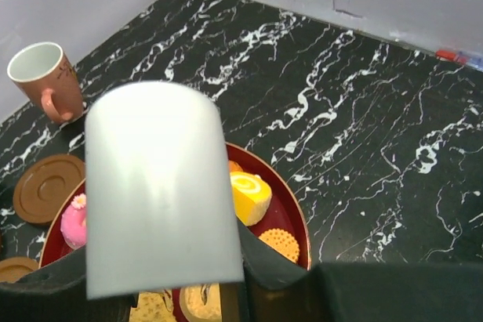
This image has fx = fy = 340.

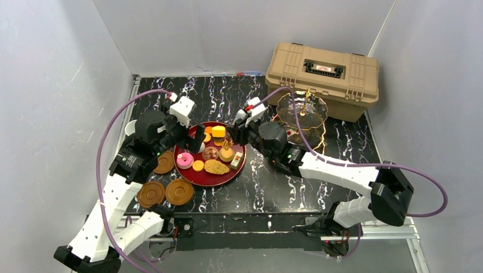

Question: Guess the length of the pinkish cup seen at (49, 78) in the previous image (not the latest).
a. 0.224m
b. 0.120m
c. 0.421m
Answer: b

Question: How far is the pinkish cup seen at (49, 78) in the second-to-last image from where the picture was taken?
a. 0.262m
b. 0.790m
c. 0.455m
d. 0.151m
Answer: c

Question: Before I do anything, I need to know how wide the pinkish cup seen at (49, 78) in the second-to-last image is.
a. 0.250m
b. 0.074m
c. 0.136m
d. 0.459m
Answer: b

